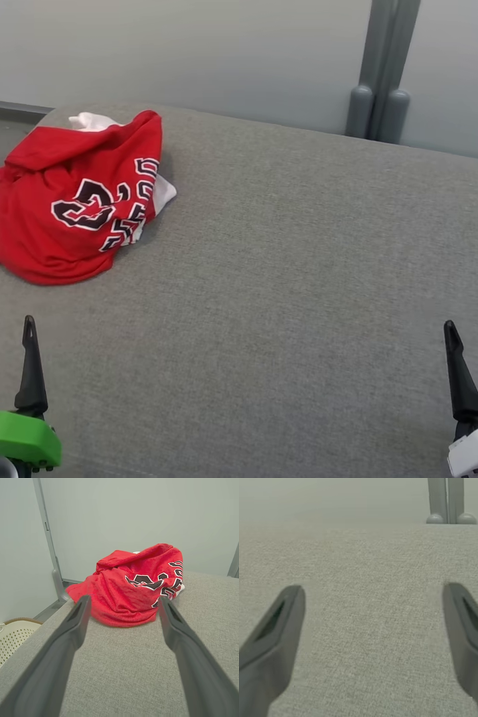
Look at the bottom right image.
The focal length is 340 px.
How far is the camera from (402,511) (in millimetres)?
762

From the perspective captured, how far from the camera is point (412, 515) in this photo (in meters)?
0.755

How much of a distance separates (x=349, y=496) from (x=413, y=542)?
1.456ft

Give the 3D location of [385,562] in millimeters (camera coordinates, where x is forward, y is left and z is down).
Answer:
(354, -29, -36)

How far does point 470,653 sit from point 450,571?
24.6cm

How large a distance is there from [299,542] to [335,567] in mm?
100

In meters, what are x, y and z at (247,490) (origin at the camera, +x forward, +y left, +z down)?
(0.888, 0.292, -0.282)

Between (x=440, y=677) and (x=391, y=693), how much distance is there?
1.33 inches

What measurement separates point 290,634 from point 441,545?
0.306 m

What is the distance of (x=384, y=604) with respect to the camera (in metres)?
0.296

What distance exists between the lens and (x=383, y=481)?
2.407 feet

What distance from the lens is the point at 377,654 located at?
253mm

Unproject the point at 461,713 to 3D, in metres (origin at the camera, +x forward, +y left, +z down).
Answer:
(0.206, -0.060, 0.068)

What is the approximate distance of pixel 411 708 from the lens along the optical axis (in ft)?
0.706

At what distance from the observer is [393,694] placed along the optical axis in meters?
0.225

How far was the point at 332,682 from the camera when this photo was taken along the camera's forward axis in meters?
0.242

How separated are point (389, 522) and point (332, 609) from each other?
20.83 inches

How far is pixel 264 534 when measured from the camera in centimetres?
49.2
